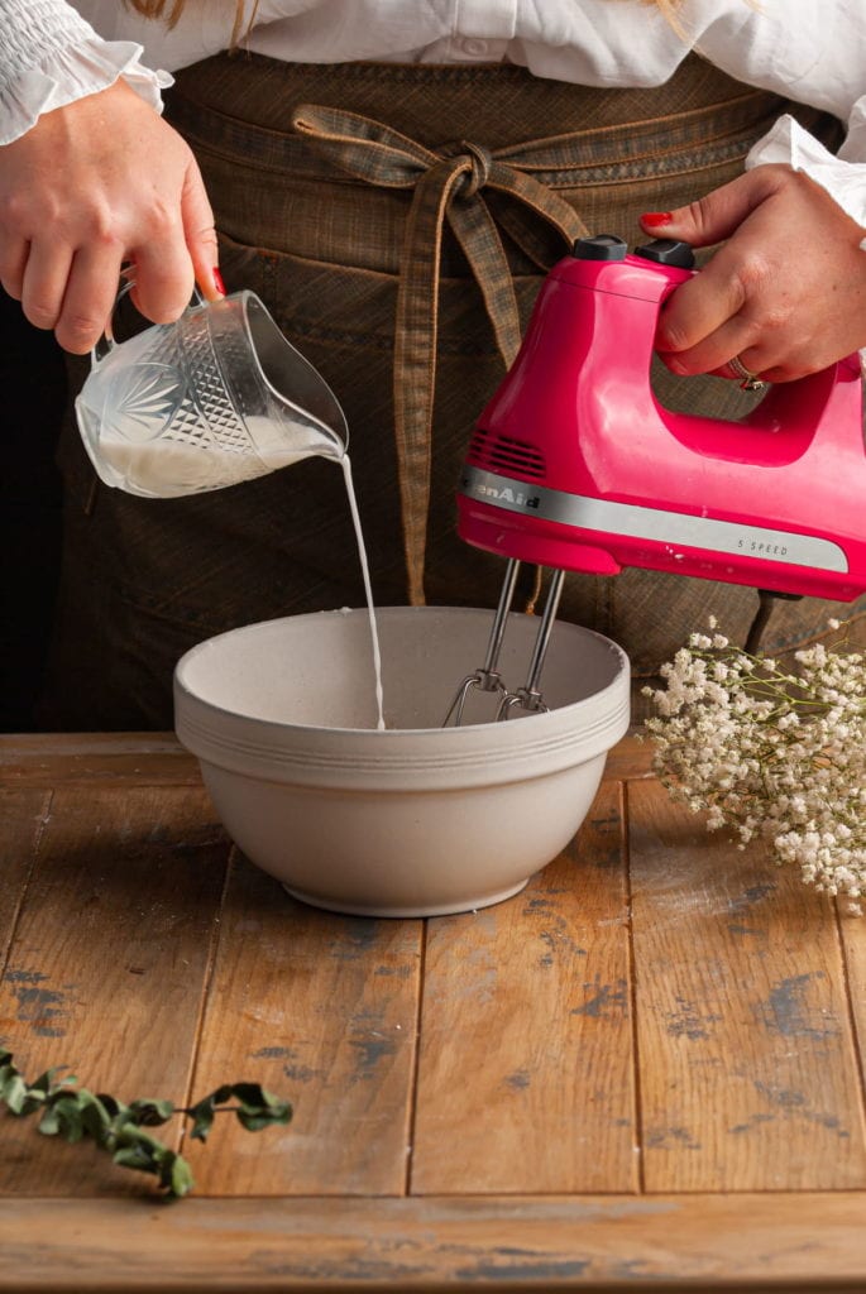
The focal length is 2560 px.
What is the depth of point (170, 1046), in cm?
118.1
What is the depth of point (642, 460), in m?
1.266
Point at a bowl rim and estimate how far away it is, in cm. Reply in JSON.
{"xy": [387, 734], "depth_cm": 121.4}
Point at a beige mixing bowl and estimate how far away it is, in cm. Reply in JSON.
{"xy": [408, 770], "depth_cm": 121.9}
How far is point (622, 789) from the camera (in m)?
1.414
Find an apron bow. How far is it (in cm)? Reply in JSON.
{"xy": [421, 267], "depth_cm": 146.4}
